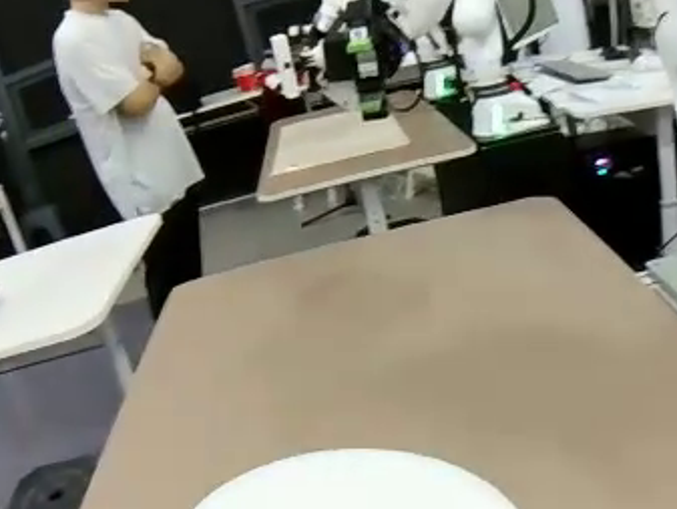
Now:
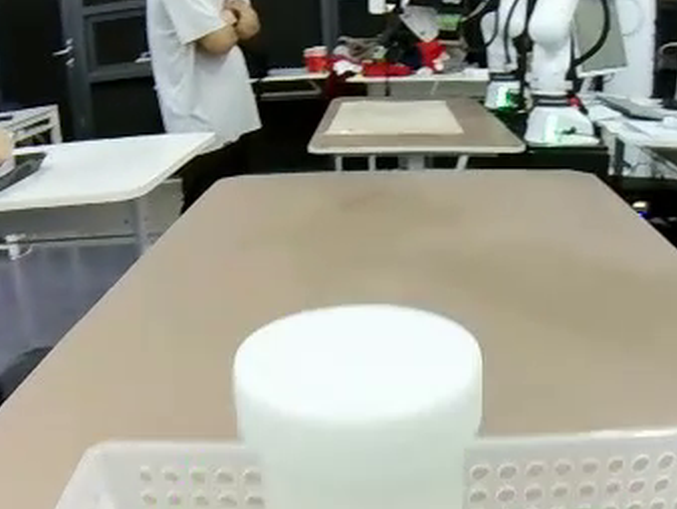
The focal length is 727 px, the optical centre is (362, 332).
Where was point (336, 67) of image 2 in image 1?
[268, 82]
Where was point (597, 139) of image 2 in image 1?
[547, 119]
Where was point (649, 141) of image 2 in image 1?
[600, 110]
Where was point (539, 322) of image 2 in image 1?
[536, 457]
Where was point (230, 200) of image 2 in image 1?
[187, 323]
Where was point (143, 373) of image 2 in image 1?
out of view
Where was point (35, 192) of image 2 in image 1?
out of view
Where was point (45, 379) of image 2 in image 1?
out of view
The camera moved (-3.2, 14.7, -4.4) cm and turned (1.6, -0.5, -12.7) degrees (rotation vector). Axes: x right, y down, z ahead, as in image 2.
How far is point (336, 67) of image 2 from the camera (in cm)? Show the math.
Match in image 1: (268, 82)
Lens distortion: too large to triangulate
Estimated depth ≈ 386.0 cm
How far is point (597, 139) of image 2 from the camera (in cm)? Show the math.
Match in image 1: (547, 119)
Lens distortion: too large to triangulate
Estimated depth ≈ 203.2 cm
